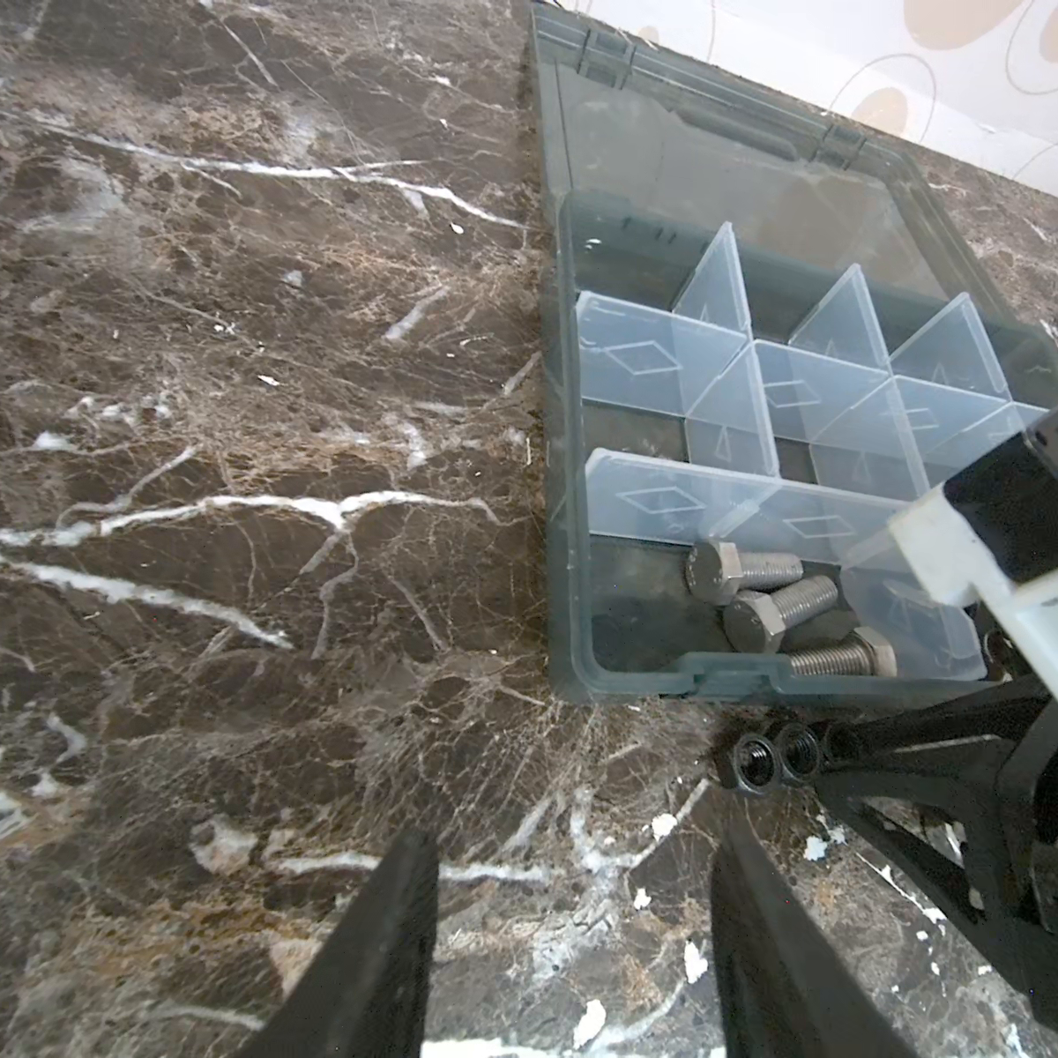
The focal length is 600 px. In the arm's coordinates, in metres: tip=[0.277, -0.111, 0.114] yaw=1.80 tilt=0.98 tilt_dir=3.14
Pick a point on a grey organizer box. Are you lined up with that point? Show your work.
Grey organizer box: pixel (894, 420)
Spot straight below the gripper: (456, 865)
Gap right in the picture ≈ 0.167 m
Gap up in the picture ≈ 0.156 m
Picture right, in the arm's axes = (cos(yaw), sin(yaw)) = (cos(1.80), sin(1.80)) = (-0.227, 0.974)
Picture up, in the arm's axes = (-sin(yaw), cos(yaw)) = (-0.974, -0.227)
Move = gap right · picture right + gap up · picture up = 0.167 · (-0.227, 0.974) + 0.156 · (-0.974, -0.227) = (-0.190, 0.127) m
New position = tip + move = (0.277, -0.111) + (-0.190, 0.127) = (0.087, 0.016) m
Distance to move = √((-0.190)² + 0.127²) = 0.229 m
Lined up (within 0.02 m)? 0.229 ≥ 0.02, so no
